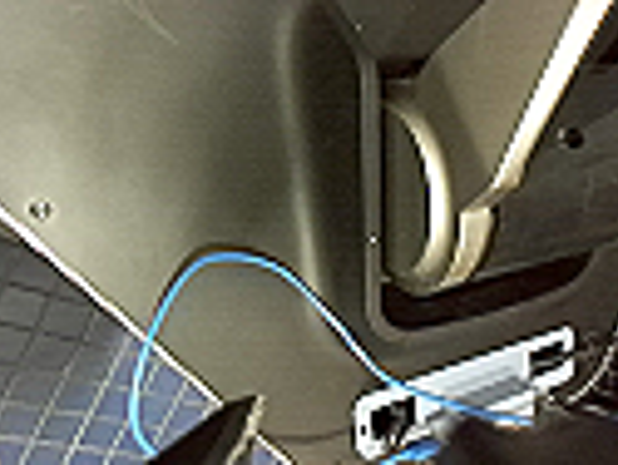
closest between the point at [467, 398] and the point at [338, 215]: The point at [338, 215].
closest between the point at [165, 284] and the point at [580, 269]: The point at [165, 284].
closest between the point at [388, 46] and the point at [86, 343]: The point at [388, 46].
